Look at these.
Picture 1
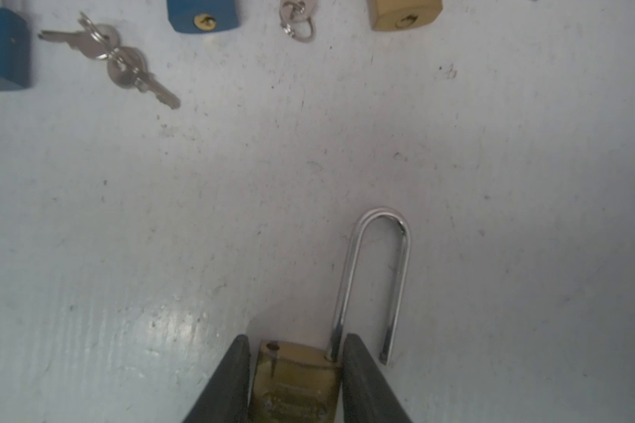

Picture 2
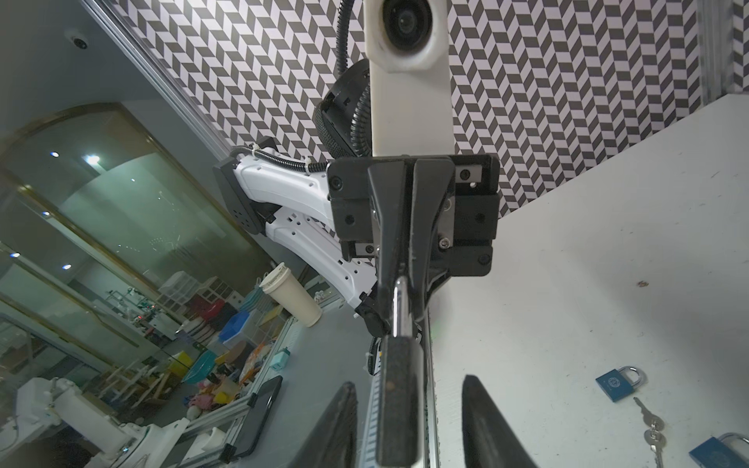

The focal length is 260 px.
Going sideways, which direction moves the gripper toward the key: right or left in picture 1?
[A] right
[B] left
B
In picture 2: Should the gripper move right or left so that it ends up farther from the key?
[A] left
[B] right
A
